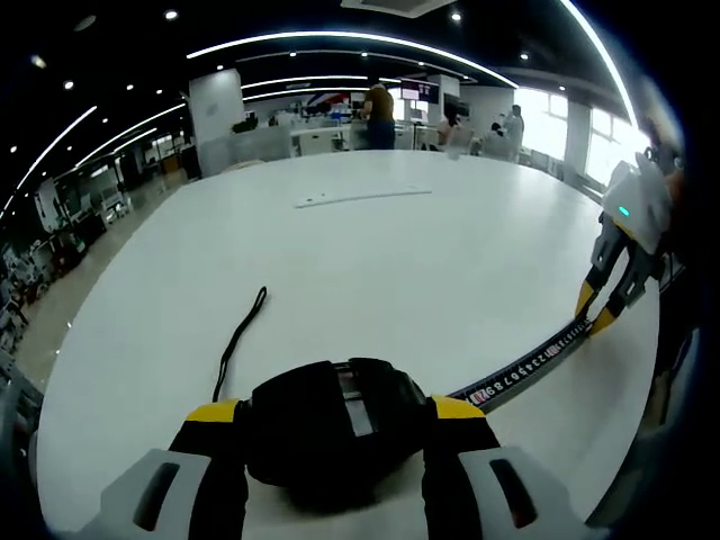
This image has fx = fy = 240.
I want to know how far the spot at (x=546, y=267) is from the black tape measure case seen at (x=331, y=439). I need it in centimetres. roughly 37.4 centimetres
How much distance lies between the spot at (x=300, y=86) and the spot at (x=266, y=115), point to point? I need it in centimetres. Roughly 114.9 centimetres in a straight line.
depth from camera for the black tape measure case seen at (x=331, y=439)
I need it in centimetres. Roughly 6.0 centimetres from the viewpoint.
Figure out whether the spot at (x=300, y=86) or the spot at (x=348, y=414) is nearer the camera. The spot at (x=348, y=414) is closer.
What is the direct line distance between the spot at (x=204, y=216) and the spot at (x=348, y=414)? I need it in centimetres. Roughly 51.9 centimetres in a straight line.
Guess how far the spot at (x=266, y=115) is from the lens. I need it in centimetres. The camera is 454.8 centimetres from the spot at (x=266, y=115).
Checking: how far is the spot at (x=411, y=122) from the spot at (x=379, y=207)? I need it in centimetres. ~366.0 centimetres
